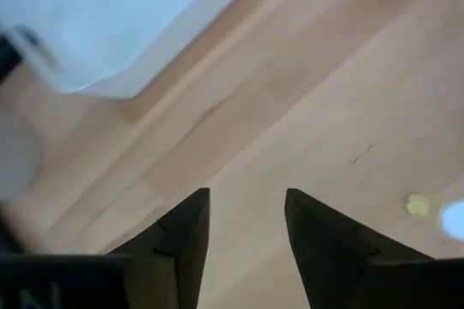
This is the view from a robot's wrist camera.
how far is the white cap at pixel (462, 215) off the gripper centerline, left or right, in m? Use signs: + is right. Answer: +0.151
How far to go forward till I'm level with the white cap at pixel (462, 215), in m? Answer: 0.064
